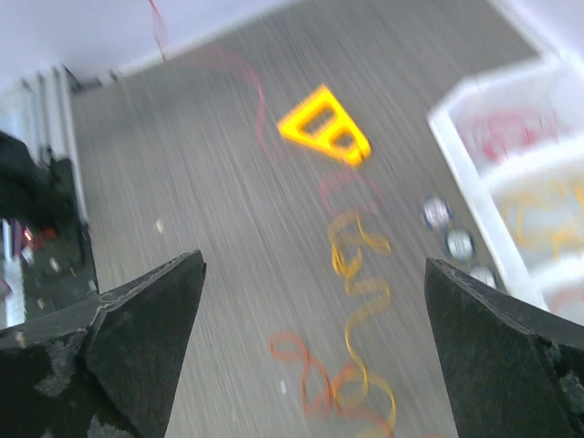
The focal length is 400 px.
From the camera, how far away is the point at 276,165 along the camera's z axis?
0.566 metres

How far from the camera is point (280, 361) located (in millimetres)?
454

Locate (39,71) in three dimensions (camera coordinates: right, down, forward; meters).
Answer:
(-0.455, -0.267, 0.742)

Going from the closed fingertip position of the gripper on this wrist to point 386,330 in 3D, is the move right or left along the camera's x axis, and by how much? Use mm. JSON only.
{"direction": "right", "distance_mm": 100}

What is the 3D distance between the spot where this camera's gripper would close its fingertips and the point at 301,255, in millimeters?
354

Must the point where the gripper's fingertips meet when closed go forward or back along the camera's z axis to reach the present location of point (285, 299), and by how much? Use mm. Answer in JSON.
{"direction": "forward", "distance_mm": 334}

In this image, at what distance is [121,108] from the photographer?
67.8 centimetres

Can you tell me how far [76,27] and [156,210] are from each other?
382mm

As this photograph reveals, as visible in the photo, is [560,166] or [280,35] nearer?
[560,166]

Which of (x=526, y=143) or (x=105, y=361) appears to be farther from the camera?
(x=526, y=143)

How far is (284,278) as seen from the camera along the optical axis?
49.4 cm

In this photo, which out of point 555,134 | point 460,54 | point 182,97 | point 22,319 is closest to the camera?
point 555,134

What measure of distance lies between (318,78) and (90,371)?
23.56 inches

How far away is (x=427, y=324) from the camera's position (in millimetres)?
436

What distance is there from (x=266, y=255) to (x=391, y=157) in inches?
8.44

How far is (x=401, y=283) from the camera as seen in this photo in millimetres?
461

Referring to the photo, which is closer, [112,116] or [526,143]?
[526,143]

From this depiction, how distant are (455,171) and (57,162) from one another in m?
0.592

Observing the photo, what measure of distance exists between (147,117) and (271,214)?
0.945 feet

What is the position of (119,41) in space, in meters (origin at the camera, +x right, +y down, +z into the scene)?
(-0.315, -0.325, 0.742)

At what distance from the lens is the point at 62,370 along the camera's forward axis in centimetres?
7.3

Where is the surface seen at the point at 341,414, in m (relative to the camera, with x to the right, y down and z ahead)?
(0.054, 0.210, 0.417)

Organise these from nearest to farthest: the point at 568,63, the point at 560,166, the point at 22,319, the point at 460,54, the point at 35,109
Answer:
the point at 560,166, the point at 568,63, the point at 22,319, the point at 460,54, the point at 35,109

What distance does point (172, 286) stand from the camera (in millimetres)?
124

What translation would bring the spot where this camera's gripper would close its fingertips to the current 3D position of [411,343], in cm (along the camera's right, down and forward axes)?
(12.6, 12.2, 28.2)

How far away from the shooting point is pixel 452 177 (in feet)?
1.647

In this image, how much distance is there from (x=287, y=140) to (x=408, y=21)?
290 mm
